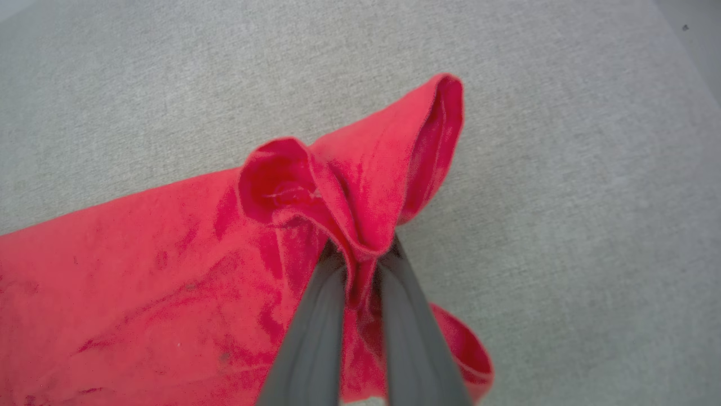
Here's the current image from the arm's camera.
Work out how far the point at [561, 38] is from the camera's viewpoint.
6.2 in
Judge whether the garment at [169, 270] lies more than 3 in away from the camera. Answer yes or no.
yes
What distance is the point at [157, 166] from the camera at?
6.8 in
